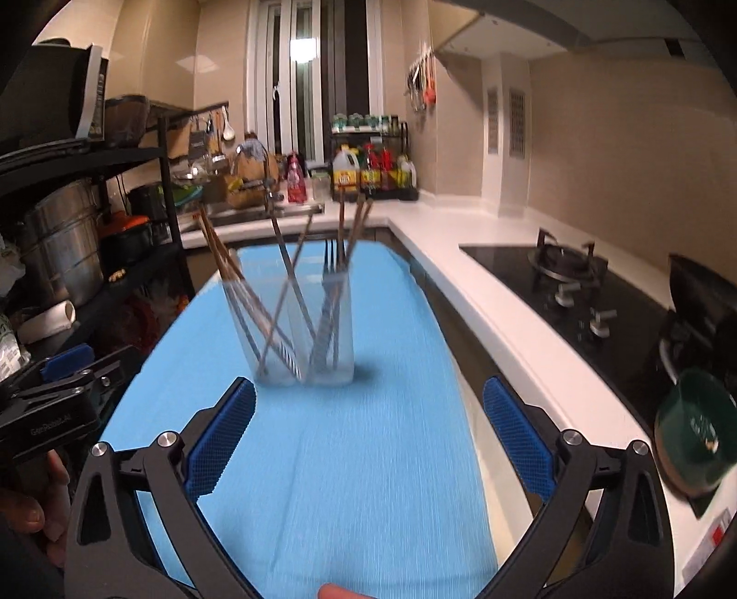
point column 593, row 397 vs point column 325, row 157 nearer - Point column 593, row 397
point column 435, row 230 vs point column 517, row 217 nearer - Point column 435, row 230
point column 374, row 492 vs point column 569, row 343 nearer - Point column 374, row 492
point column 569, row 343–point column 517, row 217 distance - 35 in
